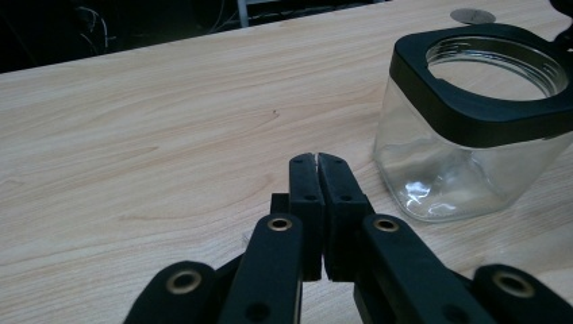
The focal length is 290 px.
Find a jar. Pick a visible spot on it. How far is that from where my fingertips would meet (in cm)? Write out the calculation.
Where the fingertips would meet: at (311, 181), depth ~ 11.4 cm
Jar: at (468, 145), depth ~ 11.9 cm
Forward = object depth - fingertip depth = 11.9 - 11.4 = 0.5 cm
Right of the fingertips ~ 6.5 cm
Down from the fingertips ~ -1.4 cm
Total distance = sqrt(forward**2 + right**2 + down**2) = sqrt(0.5**2 + 6.5**2 + (-1.4)**2) = 6.7 cm
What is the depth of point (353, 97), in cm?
25.6
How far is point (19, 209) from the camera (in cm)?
19.5
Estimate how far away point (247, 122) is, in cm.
24.2
